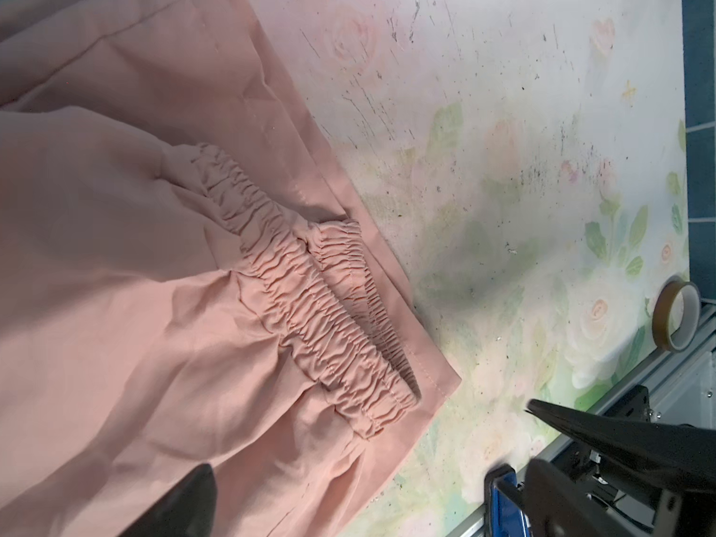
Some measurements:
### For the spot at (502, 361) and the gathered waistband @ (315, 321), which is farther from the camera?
the spot at (502, 361)

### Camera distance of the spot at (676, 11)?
36.4 cm

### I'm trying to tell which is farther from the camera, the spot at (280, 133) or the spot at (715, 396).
the spot at (715, 396)

